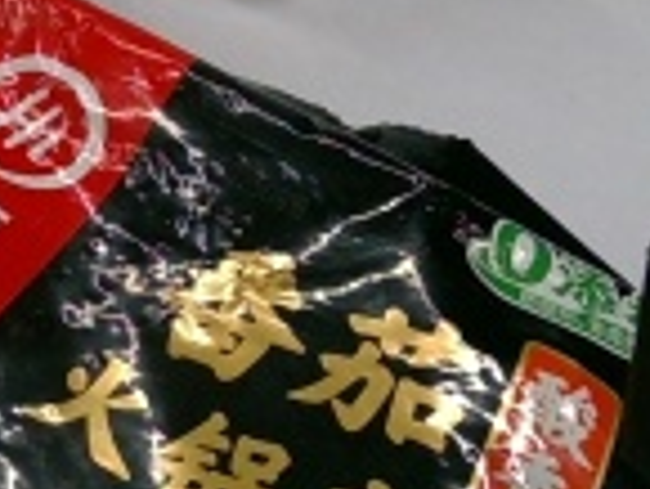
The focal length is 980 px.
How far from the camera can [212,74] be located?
0.575ft

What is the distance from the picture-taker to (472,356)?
0.499 ft

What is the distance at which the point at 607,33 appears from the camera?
0.297m

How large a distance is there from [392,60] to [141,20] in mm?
65

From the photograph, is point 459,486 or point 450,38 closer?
point 459,486

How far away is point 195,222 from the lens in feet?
0.522

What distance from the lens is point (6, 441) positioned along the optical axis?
128 mm

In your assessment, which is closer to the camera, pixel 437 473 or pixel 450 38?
pixel 437 473

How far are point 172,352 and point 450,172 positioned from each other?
70mm

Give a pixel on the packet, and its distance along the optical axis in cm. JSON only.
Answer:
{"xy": [217, 419], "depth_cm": 14.0}

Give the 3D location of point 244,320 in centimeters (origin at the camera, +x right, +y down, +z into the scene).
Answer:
(-1.3, 1.2, 15.0)

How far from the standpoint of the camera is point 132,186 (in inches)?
6.31

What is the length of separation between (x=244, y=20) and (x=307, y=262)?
0.351 ft

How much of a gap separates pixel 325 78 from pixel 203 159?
0.081m

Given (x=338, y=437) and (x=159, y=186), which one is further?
(x=159, y=186)

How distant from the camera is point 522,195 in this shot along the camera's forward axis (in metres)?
0.193

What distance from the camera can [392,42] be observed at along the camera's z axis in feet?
0.850

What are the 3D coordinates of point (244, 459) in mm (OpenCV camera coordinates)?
(-12, 30, 137)
